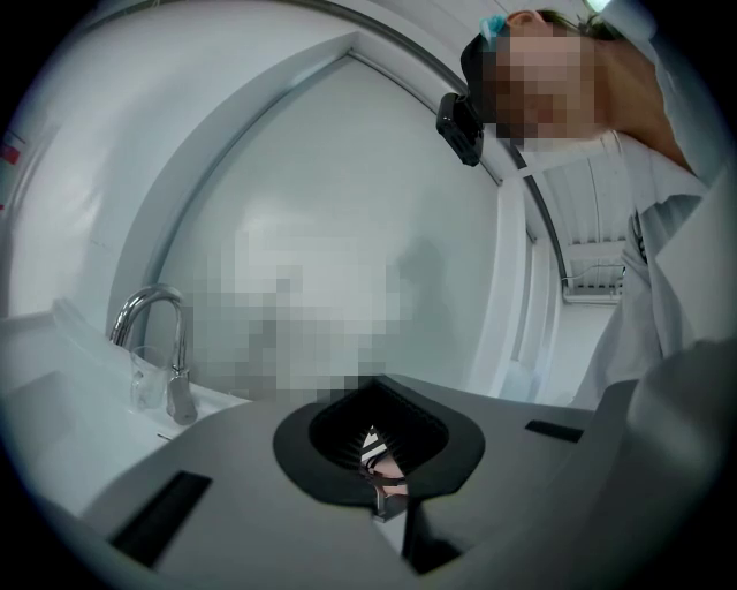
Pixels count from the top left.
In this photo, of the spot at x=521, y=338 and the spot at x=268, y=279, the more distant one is the spot at x=521, y=338.
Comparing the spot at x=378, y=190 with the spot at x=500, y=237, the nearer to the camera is the spot at x=378, y=190.
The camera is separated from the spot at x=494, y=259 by 1.137 meters.
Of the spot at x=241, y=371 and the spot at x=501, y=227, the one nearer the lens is the spot at x=241, y=371.
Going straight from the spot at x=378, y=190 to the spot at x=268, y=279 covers 0.539 meters.
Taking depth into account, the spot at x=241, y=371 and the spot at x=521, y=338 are 2.336 meters apart.
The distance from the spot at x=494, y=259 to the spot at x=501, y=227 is 0.313 meters.
